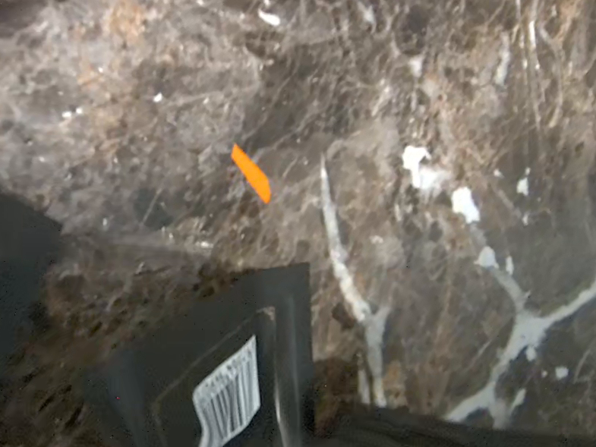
[request] how much further back is the spot at (255, 1) compared to the spot at (11, 244)
Give it in metres. A rough figure will do. Format: JSON
[reply] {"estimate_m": 0.03}
[request] how much further back is the spot at (366, 239) compared to the spot at (195, 73)
Give it in metres. A rough figure will do. Format: JSON
[reply] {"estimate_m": 0.03}
[request] how much further back is the spot at (449, 245) compared to the spot at (140, 335)
Give it in metres. A rough figure will do. Format: JSON
[reply] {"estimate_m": 0.06}
[request] Camera distance of the spot at (92, 318) (metres)? A rough figure will do. Format: JSON
[reply] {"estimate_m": 0.10}
[request] Length of the straight line joining the spot at (92, 318) and the spot at (195, 73) (metres)? A rough figure will do. Format: JSON
[reply] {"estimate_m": 0.06}
